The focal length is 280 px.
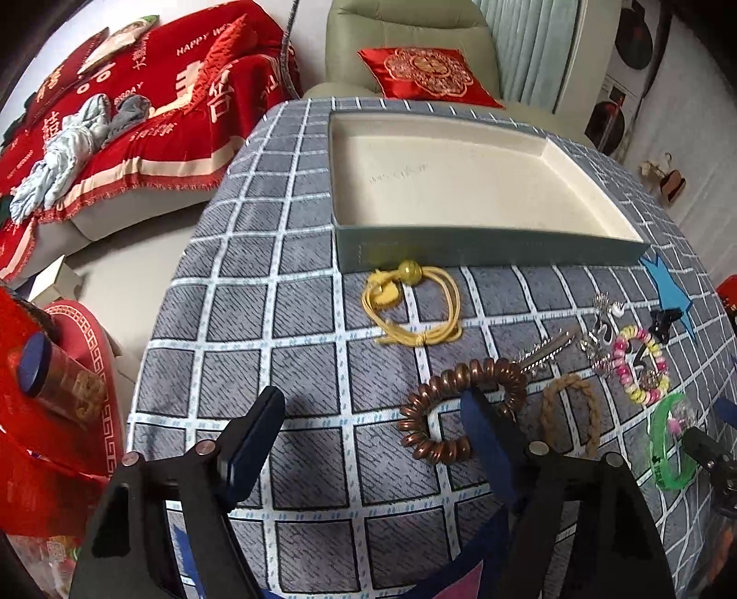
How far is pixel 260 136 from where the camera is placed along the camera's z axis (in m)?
0.269

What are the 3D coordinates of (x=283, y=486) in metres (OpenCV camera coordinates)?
(-0.039, 0.074, 0.103)

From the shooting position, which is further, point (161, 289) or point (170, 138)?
point (161, 289)

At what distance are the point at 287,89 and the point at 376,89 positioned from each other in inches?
13.85

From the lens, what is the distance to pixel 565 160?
0.257 metres

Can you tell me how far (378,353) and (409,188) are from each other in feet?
0.468

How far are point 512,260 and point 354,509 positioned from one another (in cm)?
16.9

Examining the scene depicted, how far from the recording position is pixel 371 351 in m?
0.139

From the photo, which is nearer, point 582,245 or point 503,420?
point 503,420

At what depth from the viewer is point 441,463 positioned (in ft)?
0.359

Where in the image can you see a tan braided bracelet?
(571, 415)

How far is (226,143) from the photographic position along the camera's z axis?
63.4 cm

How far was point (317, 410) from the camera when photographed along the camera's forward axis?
123 millimetres

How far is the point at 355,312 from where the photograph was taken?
0.492ft

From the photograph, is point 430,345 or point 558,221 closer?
point 430,345

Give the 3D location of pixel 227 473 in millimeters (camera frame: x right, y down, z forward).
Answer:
(-40, 44, 62)

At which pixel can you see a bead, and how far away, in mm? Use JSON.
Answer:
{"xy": [411, 272], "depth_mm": 154}

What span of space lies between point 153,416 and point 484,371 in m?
0.164

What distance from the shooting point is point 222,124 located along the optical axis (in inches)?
22.92

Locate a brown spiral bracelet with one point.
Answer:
(479, 373)

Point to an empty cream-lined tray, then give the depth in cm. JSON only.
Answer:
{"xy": [461, 249], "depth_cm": 15.5}
